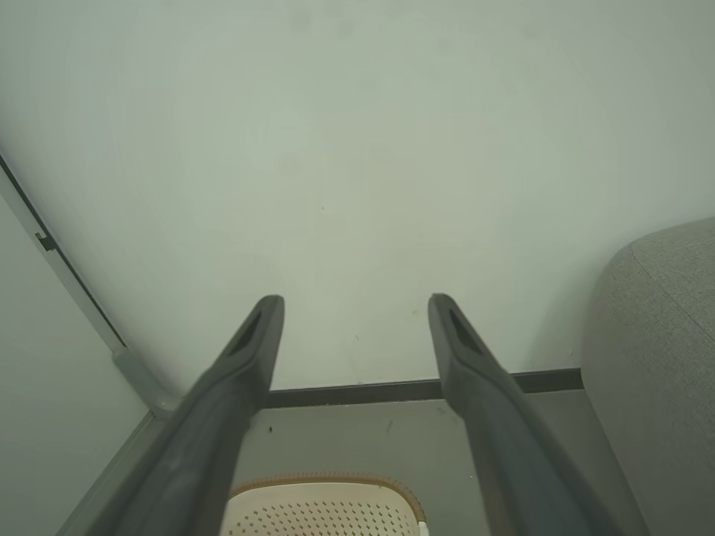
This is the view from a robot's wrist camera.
closer to camera: the spot at pixel (363, 125) or the spot at pixel (524, 371)?
(1) the spot at pixel (524, 371)
(2) the spot at pixel (363, 125)
2
How far is the spot at pixel (454, 111) from the spot at pixel (59, 271)?
(1) 0.750 meters
(2) 7.063 meters
(3) 1.583 meters
(4) 3.344 meters
1
Camera distance of the spot at pixel (454, 111)?
(1) 0.329 meters
(2) 0.469 meters
(3) 0.231 meters
2
closer to camera: the spot at pixel (154, 88) or the spot at pixel (59, 271)?
(1) the spot at pixel (154, 88)
(2) the spot at pixel (59, 271)
1
Depth to the spot at pixel (64, 426), please.
(1) 0.296 meters
(2) 0.642 meters
(3) 0.137 meters
2
How far is it from the spot at pixel (524, 371) over to the spot at pixel (154, 88)?
(1) 1.149 meters
(2) 0.310 meters
(3) 0.480 meters
(4) 0.743 meters
4
